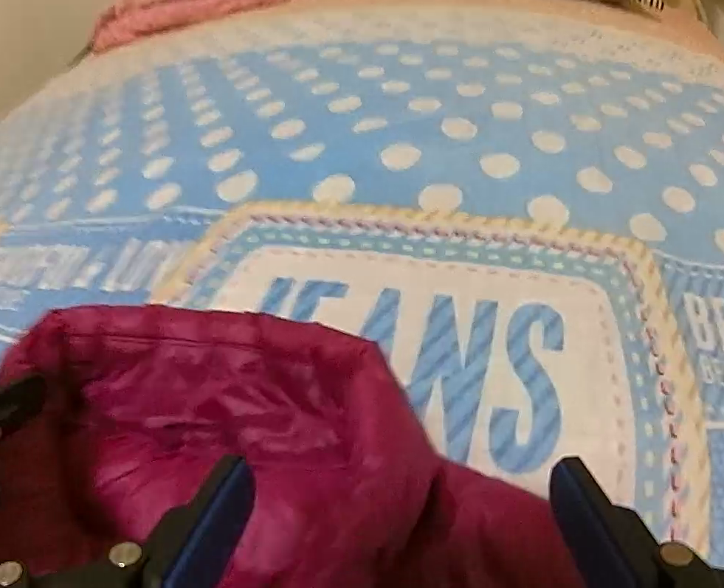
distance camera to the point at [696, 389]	18.2 cm.
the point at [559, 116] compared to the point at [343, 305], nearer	The point at [343, 305].
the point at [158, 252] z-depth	29.6 cm.
